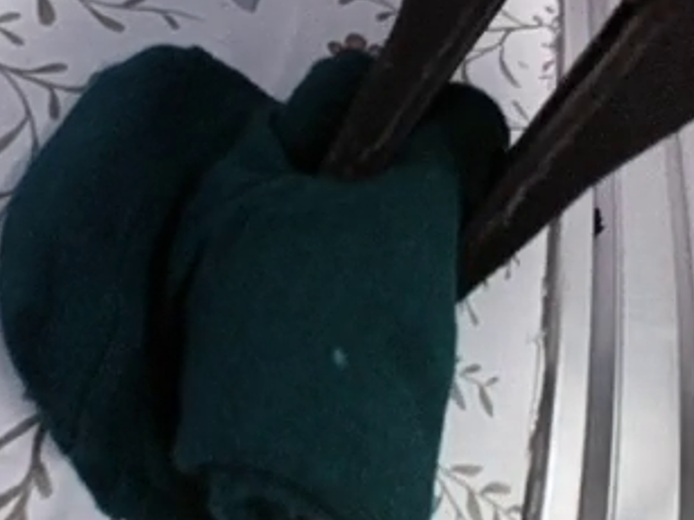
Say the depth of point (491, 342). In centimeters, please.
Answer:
The camera is 16 centimeters from point (491, 342).
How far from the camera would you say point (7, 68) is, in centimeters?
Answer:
Maybe 14 centimeters.
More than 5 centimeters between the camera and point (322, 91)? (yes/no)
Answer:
Yes.
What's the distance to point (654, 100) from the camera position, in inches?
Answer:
Looks like 4 inches.
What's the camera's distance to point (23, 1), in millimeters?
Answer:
The camera is 150 millimeters from point (23, 1).
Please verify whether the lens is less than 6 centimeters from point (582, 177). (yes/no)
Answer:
No.
